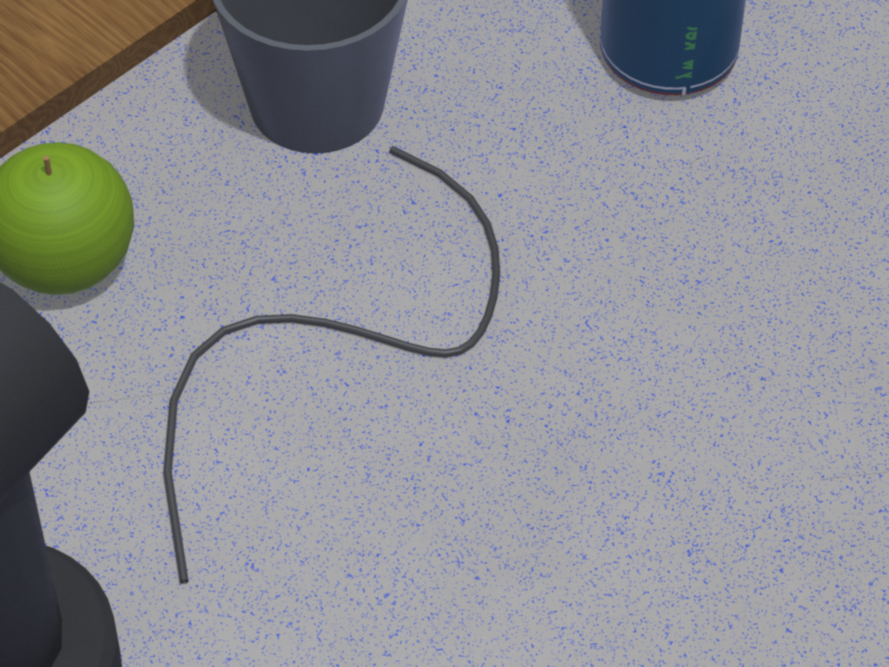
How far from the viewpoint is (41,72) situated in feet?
4.089

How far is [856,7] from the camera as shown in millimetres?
1294

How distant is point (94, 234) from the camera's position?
1150 mm

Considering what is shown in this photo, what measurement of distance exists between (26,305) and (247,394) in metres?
0.255

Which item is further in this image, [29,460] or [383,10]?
[383,10]

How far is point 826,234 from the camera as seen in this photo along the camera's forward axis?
1.211m

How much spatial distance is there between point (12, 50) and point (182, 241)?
13.2 centimetres

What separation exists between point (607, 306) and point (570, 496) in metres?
0.101

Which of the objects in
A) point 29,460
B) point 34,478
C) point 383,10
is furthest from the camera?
point 383,10

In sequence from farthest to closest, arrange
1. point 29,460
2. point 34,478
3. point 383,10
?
point 383,10, point 34,478, point 29,460

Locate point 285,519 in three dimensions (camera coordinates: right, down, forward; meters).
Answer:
(-0.066, 0.078, 1.120)

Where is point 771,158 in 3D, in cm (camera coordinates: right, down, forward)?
(15.0, -8.0, 123.8)

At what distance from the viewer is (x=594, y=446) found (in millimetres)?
1143

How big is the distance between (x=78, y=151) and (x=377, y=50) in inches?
5.45

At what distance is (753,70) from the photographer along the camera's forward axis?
1270mm

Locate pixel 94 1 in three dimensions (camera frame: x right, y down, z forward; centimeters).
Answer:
(-16.6, -15.7, 127.3)

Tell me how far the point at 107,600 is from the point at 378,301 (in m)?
0.203

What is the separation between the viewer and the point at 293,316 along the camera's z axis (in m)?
1.179

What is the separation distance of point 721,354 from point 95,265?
27.4 centimetres

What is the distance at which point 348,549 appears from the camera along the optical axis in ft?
3.648

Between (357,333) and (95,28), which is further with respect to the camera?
(95,28)

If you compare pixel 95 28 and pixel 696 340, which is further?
pixel 95 28

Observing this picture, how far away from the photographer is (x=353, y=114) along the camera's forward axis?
121.8 cm
